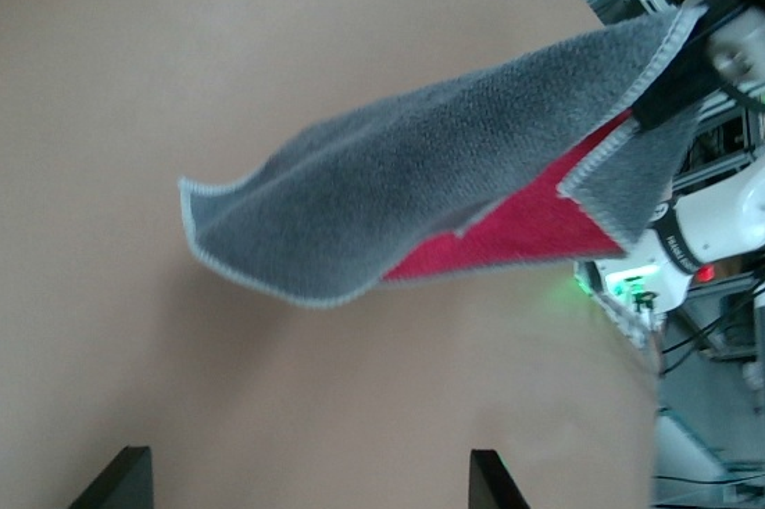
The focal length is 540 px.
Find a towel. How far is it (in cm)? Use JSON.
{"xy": [519, 161], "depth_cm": 24.3}
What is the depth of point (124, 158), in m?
0.485
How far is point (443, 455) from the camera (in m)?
0.599
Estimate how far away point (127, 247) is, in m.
0.463
